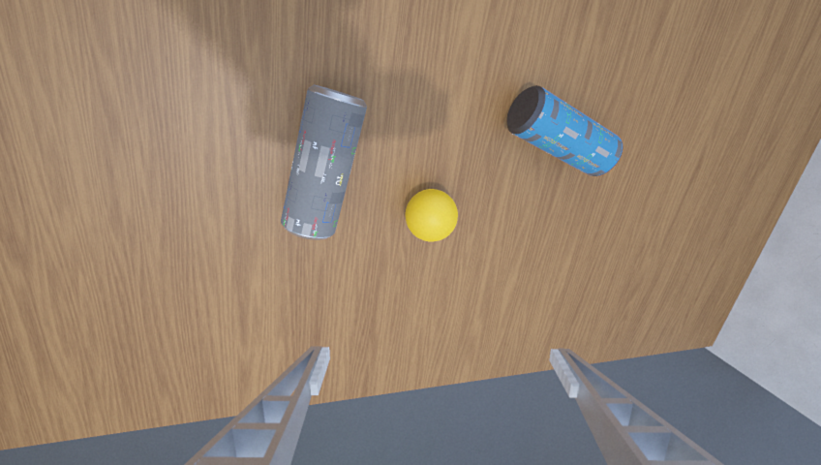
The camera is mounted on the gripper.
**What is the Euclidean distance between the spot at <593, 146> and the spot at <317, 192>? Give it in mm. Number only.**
297

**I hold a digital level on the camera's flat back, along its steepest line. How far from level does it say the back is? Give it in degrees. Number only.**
30

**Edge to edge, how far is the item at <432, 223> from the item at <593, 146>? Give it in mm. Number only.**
94

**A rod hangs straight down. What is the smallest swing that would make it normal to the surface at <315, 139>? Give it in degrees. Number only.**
34

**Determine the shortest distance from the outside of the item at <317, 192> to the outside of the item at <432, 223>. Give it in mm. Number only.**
70

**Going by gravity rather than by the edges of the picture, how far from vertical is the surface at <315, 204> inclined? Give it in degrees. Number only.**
84

